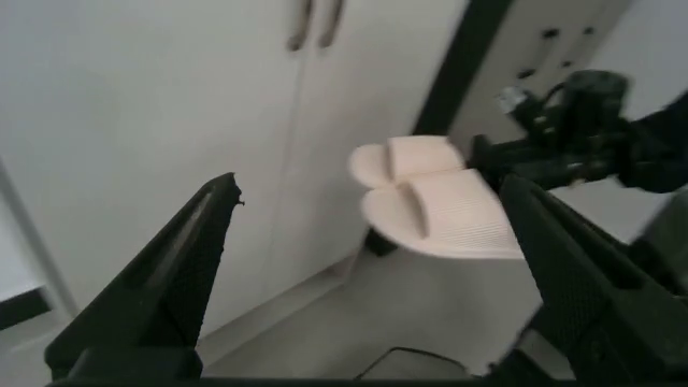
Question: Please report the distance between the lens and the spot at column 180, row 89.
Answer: 22.5 centimetres

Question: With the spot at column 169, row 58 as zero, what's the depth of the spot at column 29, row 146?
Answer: -2.8 centimetres

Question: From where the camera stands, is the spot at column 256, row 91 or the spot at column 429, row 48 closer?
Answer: the spot at column 256, row 91

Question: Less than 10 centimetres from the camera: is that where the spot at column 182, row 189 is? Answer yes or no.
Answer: no

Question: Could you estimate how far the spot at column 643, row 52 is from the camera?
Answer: 105.1 centimetres

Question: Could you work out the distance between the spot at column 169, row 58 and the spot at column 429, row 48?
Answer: 31.9 centimetres

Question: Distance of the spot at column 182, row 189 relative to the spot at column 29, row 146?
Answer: 10.5 centimetres

